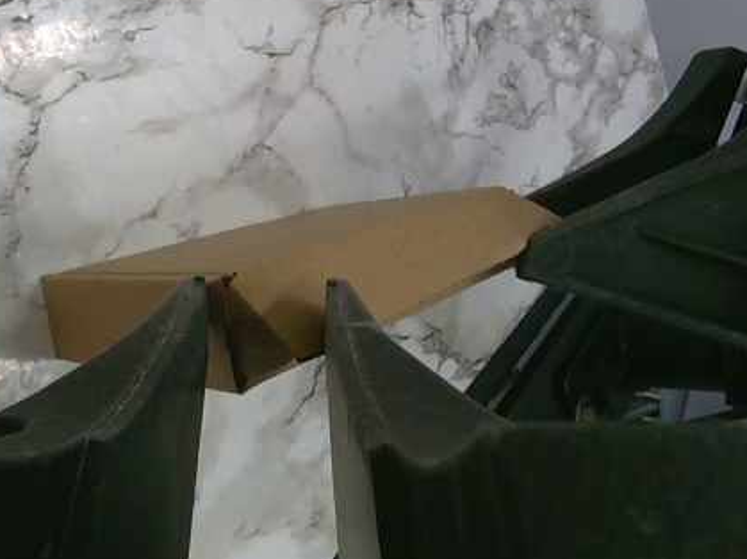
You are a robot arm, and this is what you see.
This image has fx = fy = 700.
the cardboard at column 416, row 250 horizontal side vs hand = right
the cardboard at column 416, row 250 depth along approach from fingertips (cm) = 2.9
